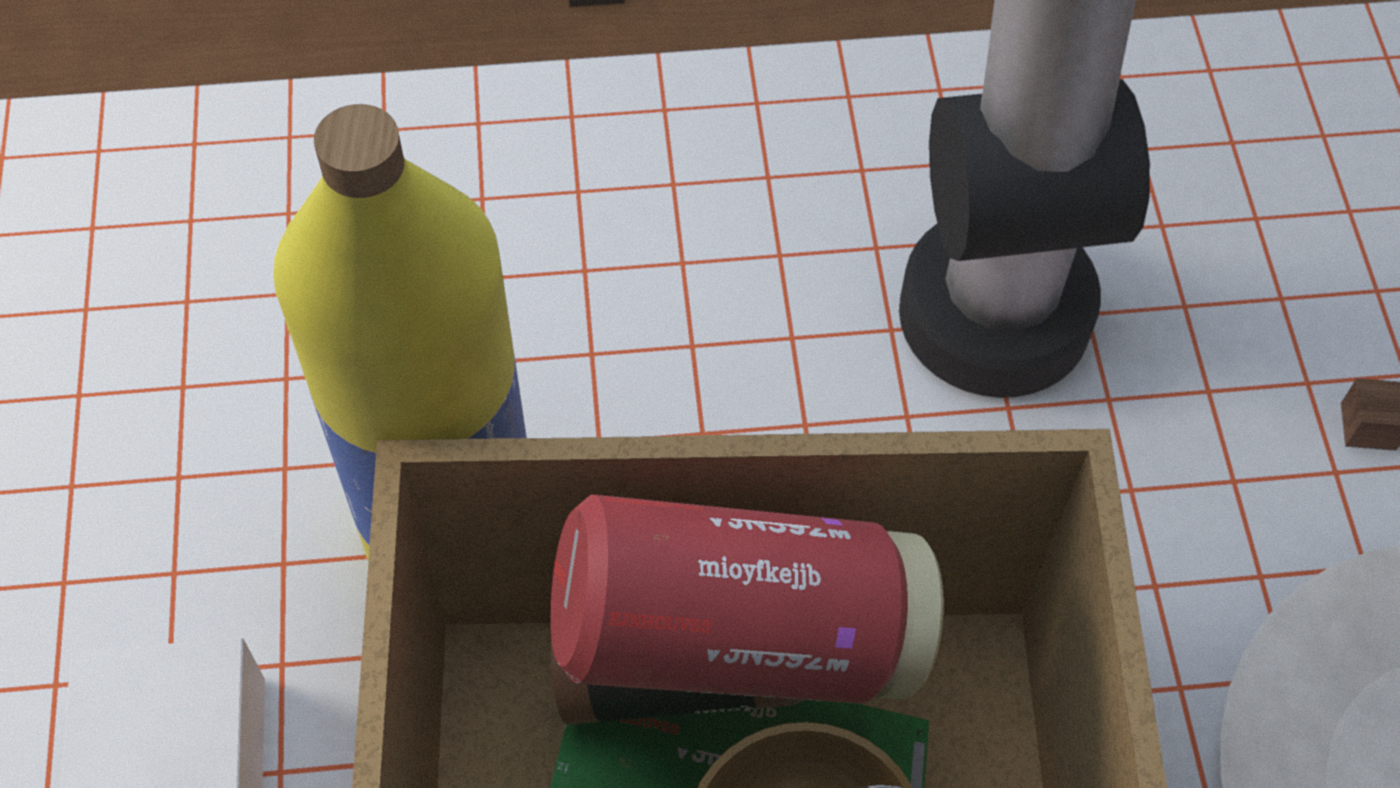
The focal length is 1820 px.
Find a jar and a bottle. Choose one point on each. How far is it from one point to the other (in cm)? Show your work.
Jar: pixel (743, 602), depth ≈ 68.2 cm
Bottle: pixel (394, 304), depth ≈ 67.5 cm
Offset in the image plane ≈ 17.1 cm
Depth offset = 68.2 − 67.5 = 0.7 cm
Straight-line distance = √(offset in the image plane² + depth offset²) = √(17.1² + 0.7²) = 17.1 cm
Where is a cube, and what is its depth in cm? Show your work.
Location: (1372, 414)
Edge pixels: (1370, 379), (1370, 448)
Apparent span = 448 − 379 = 69 px
Real span ≈ 3.5 cm
Depth = focal length × real span ÷ apparent span = 1820 × 3.5 ÷ 69 = 92.3 cm
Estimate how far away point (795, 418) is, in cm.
94.3
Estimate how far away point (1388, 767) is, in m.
0.848
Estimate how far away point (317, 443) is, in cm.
93.2
